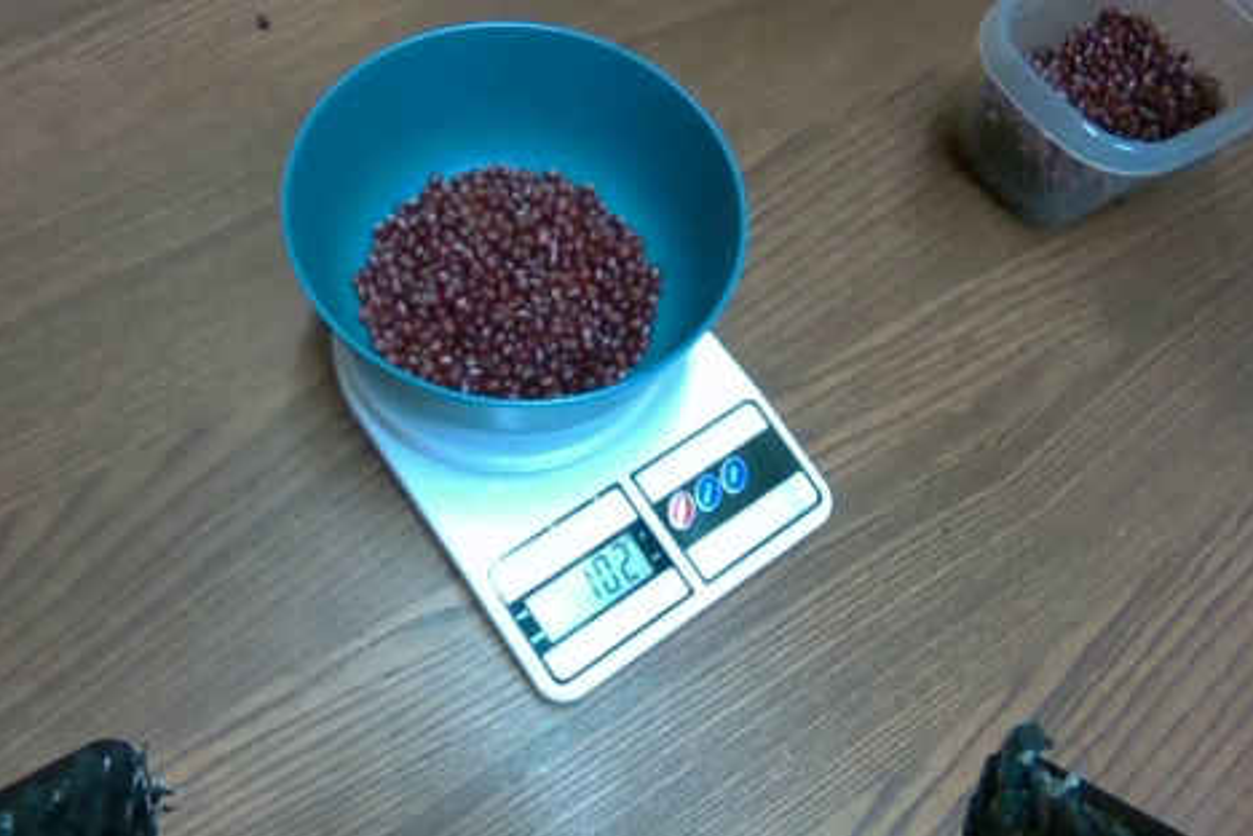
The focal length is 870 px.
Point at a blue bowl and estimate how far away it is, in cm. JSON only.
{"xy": [523, 95], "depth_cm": 36.0}
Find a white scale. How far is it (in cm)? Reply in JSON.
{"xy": [606, 521], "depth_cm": 35.6}
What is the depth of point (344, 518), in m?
0.367
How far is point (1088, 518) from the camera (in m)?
0.402
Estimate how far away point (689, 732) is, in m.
0.349
